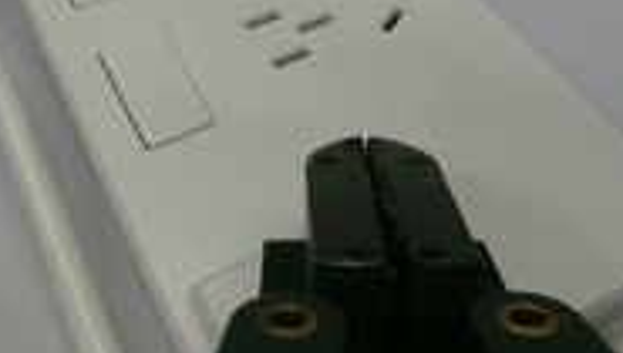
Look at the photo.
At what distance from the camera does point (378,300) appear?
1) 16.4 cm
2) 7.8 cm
2
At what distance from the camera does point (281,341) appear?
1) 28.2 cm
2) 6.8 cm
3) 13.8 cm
2
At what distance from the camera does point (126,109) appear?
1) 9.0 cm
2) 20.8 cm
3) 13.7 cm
3
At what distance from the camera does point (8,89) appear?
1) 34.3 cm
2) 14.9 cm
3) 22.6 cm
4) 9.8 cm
2
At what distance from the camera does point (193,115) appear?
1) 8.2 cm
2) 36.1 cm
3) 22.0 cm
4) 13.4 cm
4
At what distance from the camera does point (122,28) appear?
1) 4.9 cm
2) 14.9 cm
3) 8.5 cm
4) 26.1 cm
2
